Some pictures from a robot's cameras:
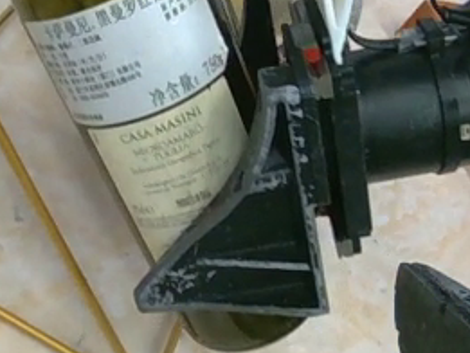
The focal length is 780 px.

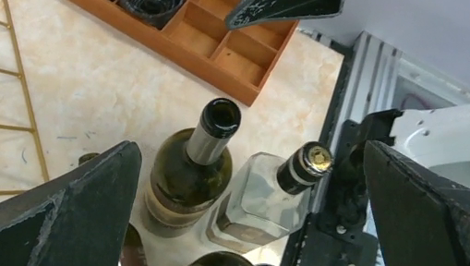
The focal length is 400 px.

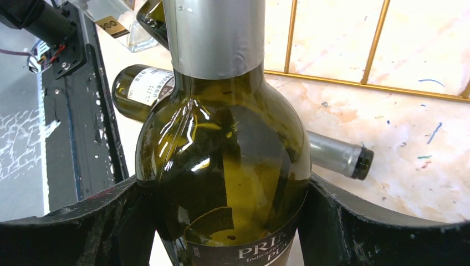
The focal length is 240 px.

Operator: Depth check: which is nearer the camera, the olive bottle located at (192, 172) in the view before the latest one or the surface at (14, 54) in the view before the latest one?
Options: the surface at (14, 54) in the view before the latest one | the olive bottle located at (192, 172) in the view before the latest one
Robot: the olive bottle located at (192, 172) in the view before the latest one
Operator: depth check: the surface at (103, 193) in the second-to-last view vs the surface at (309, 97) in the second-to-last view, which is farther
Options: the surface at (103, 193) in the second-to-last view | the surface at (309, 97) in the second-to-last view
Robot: the surface at (309, 97) in the second-to-last view
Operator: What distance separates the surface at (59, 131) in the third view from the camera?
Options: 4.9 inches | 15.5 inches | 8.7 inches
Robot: 15.5 inches
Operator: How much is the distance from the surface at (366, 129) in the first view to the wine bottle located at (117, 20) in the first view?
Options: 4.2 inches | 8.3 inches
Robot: 4.2 inches
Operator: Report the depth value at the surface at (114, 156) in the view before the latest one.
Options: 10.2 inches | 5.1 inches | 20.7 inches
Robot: 5.1 inches
